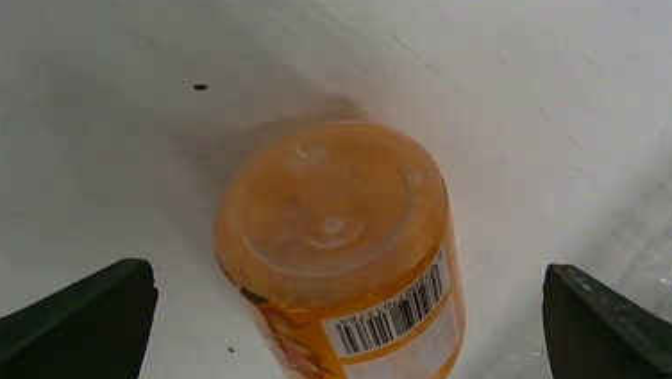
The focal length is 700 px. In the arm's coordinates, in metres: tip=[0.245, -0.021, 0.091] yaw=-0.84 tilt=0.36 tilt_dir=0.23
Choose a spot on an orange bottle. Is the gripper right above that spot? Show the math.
Orange bottle: pixel (333, 224)
Where the gripper would land: (319, 168)
Offset right in the picture ~ 0.001 m
Offset up in the picture ~ -0.008 m
Picture right, in the arm's axes = (cos(yaw), sin(yaw)) = (cos(-0.84), sin(-0.84)) = (0.667, -0.745)
Picture up, in the arm's axes = (-sin(yaw), cos(yaw)) = (0.745, 0.667)
Move = offset right * picture right + offset up * picture up = 0.001 * (0.667, -0.745) + (-0.008) * (0.745, 0.667) = (-0.005, -0.006) m
Goal = tip + move = (0.245, -0.021) + (-0.005, -0.006) = (0.240, -0.027) m
Length of the move = sqrt((-0.005)**2 + (-0.006)**2) = 0.008 m
Lined up (within 0.02 m)? 0.008 < 0.02, so yes
